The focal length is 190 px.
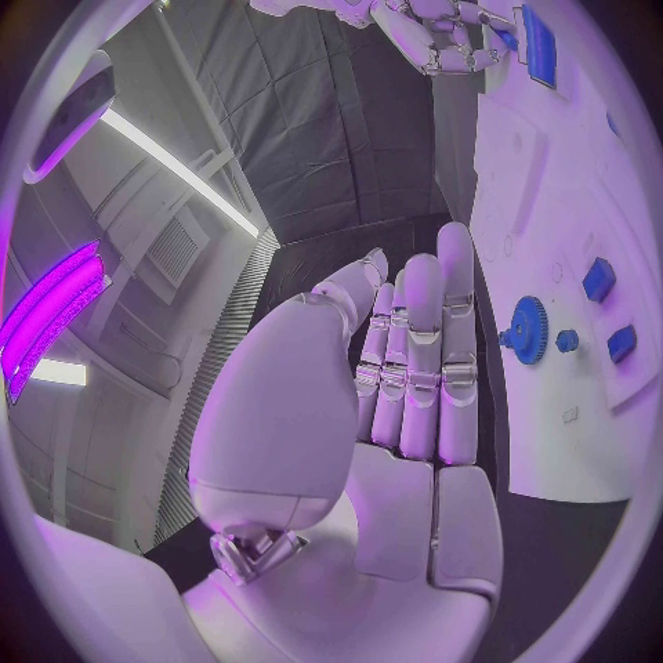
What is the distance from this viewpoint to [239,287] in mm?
1455

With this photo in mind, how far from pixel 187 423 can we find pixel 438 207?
210.8 cm

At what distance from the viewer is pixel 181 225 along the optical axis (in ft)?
4.32

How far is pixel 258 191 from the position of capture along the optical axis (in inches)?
43.16

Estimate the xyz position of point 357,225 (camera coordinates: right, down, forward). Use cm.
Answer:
(15.4, -60.5, 123.8)

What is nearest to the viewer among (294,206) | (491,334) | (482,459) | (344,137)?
(491,334)

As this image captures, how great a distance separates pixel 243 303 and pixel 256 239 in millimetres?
743

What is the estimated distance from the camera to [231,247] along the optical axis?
1728 mm

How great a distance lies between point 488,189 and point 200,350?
1747 mm

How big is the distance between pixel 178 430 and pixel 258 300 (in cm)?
100.8

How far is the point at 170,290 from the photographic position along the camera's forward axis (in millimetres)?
1328

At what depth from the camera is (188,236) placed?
141.1cm

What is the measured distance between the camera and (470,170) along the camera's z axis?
0.802ft

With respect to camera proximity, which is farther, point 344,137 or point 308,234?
point 308,234

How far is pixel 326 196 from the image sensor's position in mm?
1109

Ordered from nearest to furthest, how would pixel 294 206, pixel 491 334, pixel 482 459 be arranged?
pixel 491 334, pixel 482 459, pixel 294 206

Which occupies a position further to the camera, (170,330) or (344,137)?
(170,330)

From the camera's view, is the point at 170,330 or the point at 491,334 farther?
the point at 170,330

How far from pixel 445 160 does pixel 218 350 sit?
1508 mm

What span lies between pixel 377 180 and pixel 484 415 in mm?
1150

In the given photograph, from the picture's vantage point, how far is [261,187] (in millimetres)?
1076

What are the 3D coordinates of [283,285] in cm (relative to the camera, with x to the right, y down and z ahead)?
(-34.1, -25.3, 120.1)

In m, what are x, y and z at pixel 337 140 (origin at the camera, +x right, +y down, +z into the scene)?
(0.014, -0.860, 0.838)
